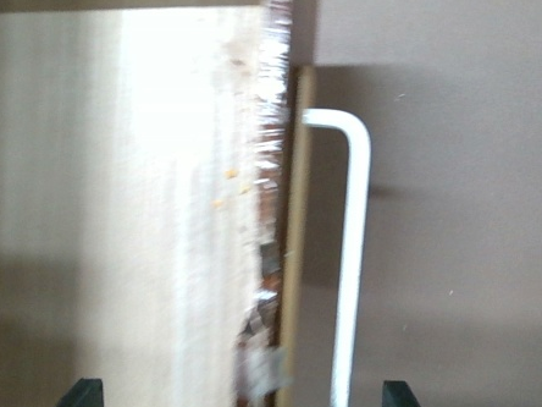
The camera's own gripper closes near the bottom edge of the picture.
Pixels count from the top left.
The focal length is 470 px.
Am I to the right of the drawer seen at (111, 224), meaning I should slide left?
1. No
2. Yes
2
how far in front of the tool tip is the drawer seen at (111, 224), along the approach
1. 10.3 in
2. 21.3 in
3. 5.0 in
3
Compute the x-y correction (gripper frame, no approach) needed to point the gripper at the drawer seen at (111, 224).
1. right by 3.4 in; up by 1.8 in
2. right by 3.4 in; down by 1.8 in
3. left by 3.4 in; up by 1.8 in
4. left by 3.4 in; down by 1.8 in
3
